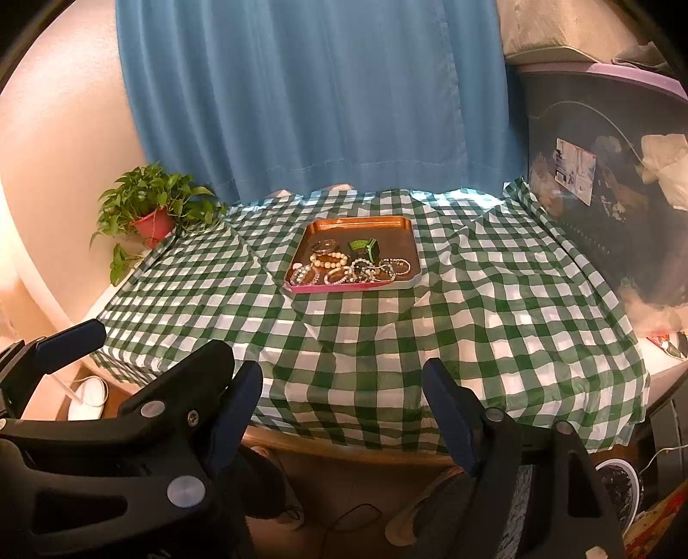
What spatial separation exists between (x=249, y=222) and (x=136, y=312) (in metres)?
0.422

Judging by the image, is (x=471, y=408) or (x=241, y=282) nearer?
(x=471, y=408)

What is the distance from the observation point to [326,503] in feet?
1.852

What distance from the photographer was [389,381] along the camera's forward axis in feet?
1.027

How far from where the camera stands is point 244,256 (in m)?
0.599

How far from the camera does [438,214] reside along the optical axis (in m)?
0.611

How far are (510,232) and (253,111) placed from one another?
79.7 cm

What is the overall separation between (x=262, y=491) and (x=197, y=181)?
3.072ft

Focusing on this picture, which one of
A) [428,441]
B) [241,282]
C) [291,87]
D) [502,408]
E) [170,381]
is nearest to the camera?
[170,381]

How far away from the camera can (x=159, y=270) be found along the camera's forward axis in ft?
2.091

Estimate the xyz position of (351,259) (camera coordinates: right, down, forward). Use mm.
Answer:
(17, -62, 505)

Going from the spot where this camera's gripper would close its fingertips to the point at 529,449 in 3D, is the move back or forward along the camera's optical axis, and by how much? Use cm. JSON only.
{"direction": "back", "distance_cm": 6.8}

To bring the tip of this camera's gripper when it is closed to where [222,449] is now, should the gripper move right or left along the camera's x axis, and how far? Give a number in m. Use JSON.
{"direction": "left", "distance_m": 0.039}

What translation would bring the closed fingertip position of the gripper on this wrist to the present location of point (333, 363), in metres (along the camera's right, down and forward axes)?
(-0.013, 0.060, 0.217)

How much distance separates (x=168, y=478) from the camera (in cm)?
3.6

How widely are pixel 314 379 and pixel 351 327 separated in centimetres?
10.0

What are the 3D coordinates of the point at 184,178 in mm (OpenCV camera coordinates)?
(-528, -381, 709)

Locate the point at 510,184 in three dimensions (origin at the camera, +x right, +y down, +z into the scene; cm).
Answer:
(53.0, -34.1, 66.4)

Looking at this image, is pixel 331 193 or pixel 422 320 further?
pixel 331 193

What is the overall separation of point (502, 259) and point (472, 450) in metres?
0.497

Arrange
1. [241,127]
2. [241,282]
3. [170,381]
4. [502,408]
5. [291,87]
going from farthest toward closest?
[241,127] > [291,87] > [241,282] > [502,408] > [170,381]

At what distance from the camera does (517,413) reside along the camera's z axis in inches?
10.10

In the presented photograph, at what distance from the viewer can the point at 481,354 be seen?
0.318 metres

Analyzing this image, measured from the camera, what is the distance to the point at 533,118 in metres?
0.446

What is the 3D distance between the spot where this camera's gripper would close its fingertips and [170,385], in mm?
85
